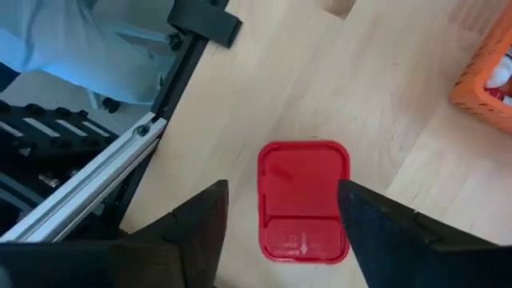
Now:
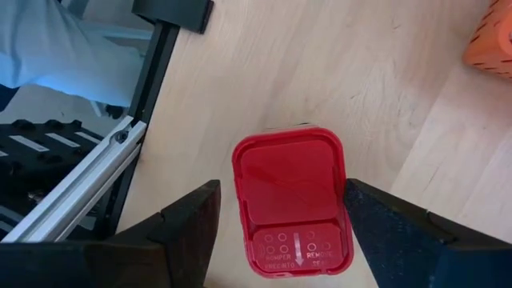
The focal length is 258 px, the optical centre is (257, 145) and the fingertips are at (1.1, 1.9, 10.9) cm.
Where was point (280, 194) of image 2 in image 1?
[295, 192]
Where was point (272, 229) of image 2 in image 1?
[284, 220]
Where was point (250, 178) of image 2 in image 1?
[271, 176]
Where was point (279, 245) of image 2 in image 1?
[289, 234]
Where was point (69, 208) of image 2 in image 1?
[86, 196]
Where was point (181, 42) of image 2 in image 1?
[208, 53]
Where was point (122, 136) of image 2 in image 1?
[143, 130]
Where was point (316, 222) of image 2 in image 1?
[322, 217]
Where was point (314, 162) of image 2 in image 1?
[325, 167]
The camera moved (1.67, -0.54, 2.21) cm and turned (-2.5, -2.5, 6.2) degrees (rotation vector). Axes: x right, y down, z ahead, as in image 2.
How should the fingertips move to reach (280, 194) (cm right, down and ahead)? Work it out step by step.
Match in image 1: (295, 192)
Lens distortion: small
Without the rotation = (295, 192) rotated by (2.5, 2.5, -6.2) degrees = (311, 176)
Parallax in x = 311 - 280 = 31 px
Pixels from centre = 311 - 257 = 54 px
Depth = (focal length · move right - pixels from centre · move ahead) / parallax = (258 · 1.67 - 54 · 2.21) / 31 = (430.86 - 119.34) / 31 = 311.52 / 31 = 10.0 cm
Right of the camera = (x - centre x) · depth / focal length = (280 - 257) · 10.0 / 258 = 0.9 cm
Down from the camera = (y - centre y) · depth / focal length = (194 - 145) · 10.0 / 258 = 1.9 cm
From the fingertips = (right, down, depth) - fingertips = (0.9, 1.9, 10.0) - (1.1, 1.9, 10.9) = (-0.2, 0.0, -0.9) cm
Between the fingers? yes
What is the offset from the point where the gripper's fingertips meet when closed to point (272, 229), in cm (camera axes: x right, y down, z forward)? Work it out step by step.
Match in image 1: (284, 220)
Lens distortion: small
Without the rotation = (284, 220) rotated by (2.5, 2.5, -6.2) degrees = (302, 204)
Parallax in x = 302 - 272 = 30 px
Pixels from centre = 302 - 257 = 45 px
Depth = (focal length · move right - pixels from centre · move ahead) / parallax = (258 · 1.67 - 45 · 2.21) / 30 = (430.86 - 99.45) / 30 = 331.41 / 30 = 11.0 cm
Right of the camera = (x - centre x) · depth / focal length = (272 - 257) · 11.0 / 258 = 0.6 cm
Down from the camera = (y - centre y) · depth / focal length = (229 - 145) · 11.0 / 258 = 3.6 cm
From the fingertips = (right, down, depth) - fingertips = (0.6, 3.6, 11.0) - (1.1, 1.9, 10.9) = (-0.5, 1.7, 0.1) cm
Between the fingers? maybe
